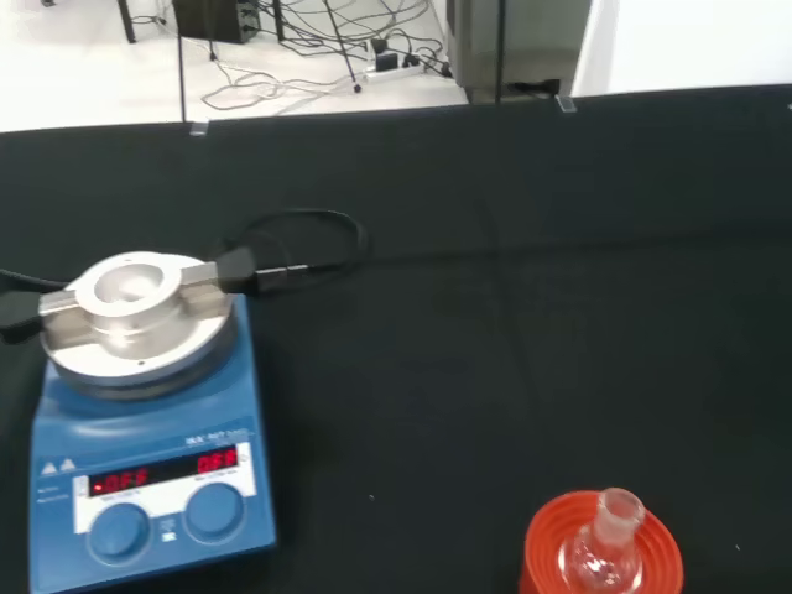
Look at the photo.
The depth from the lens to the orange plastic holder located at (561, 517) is forty-nine centimetres.
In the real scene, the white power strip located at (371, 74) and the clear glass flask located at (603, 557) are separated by two hundred forty-six centimetres, point to point.
